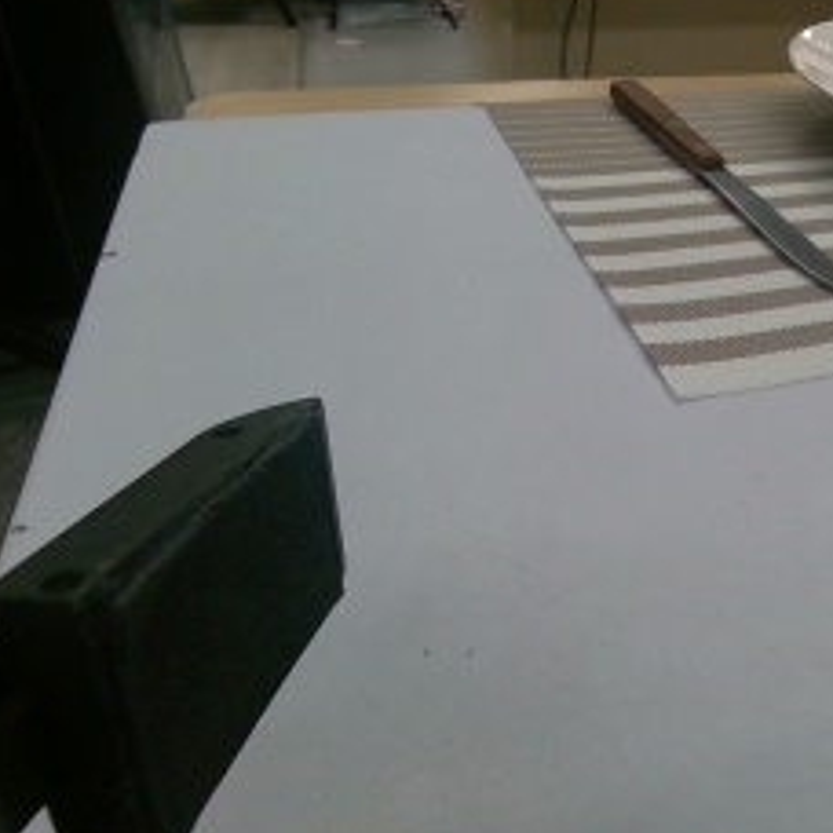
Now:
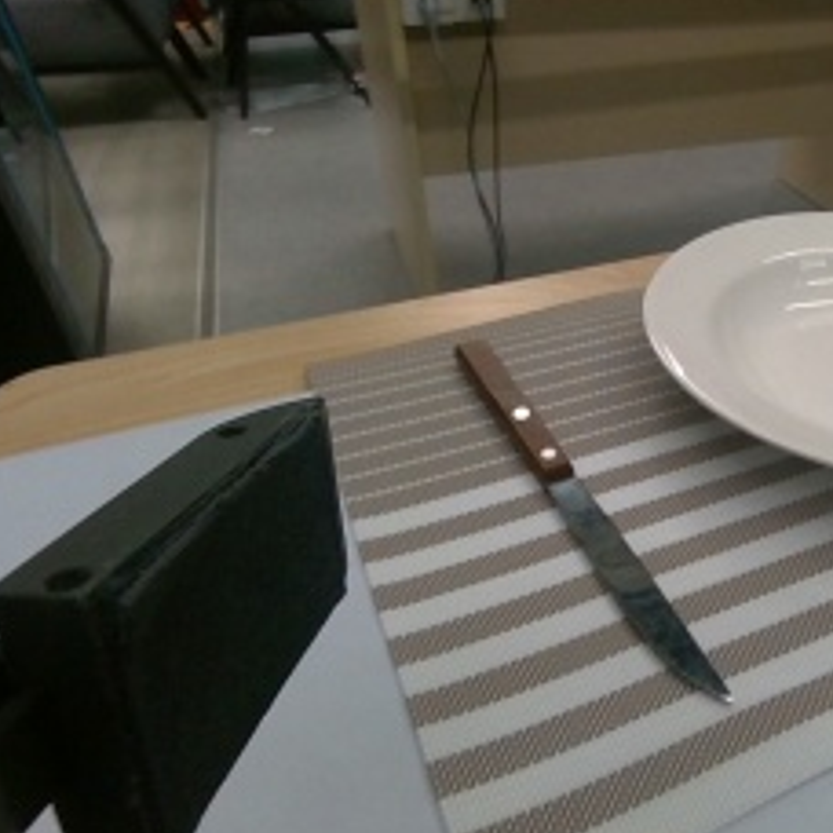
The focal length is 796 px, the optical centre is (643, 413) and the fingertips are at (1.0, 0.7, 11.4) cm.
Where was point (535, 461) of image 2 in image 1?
[691, 155]
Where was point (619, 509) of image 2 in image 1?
[766, 196]
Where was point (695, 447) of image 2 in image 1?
[831, 170]
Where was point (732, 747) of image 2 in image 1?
out of view
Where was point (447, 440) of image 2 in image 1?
[608, 144]
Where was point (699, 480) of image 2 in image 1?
out of view
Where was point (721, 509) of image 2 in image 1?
out of view
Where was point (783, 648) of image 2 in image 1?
out of view
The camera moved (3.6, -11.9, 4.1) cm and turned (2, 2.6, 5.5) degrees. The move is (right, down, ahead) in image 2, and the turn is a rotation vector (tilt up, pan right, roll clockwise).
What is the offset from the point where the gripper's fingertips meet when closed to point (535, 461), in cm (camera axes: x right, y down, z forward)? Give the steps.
Match in image 1: (691, 155)
Lens distortion: small
With the camera's turn undone = (691, 155) rotated by (-2, -2.6, -5.5) degrees = (631, 184)
Parallax in y = 184 - 461 = -277 px
Pixels from centre = 184 - 413 = -229 px
Depth = (focal length * move down - pixels from centre * move ahead) / parallax = (796 * (-11.9) - (-229) * 4.1) / (-277) = (-9472.4 - (-938.9)) / (-277) = -8533.5 / (-277) = 30.8 cm
Right of the camera = (x - centre x) * depth / focal length = (535 - 643) * 30.8 / 796 = -4.2 cm
Down from the camera = (y - centre y) * depth / focal length = (461 - 413) * 30.8 / 796 = 1.9 cm
From the fingertips = (right, down, depth) - fingertips = (-4.2, 1.9, 30.8) - (1.0, 0.7, 11.4) = (-5.2, 1.2, 19.4) cm
Between the fingers? no
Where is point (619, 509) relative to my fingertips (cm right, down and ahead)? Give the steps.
Match in image 1: (766, 196)
Lens distortion: small
With the camera's turn undone = (766, 196) rotated by (-2, -2.6, -5.5) degrees = (709, 218)
Parallax in y = 218 - 509 = -291 px
Pixels from centre = 218 - 413 = -195 px
Depth = (focal length * move down - pixels from centre * move ahead) / parallax = (796 * (-11.9) - (-195) * 4.1) / (-291) = (-9472.4 - (-799.5)) / (-291) = -8672.9 / (-291) = 29.8 cm
Right of the camera = (x - centre x) * depth / focal length = (619 - 643) * 29.8 / 796 = -0.9 cm
Down from the camera = (y - centre y) * depth / focal length = (509 - 413) * 29.8 / 796 = 3.6 cm
From the fingertips = (right, down, depth) - fingertips = (-0.9, 3.6, 29.8) - (1.0, 0.7, 11.4) = (-1.9, 2.9, 18.4) cm
Between the fingers? no
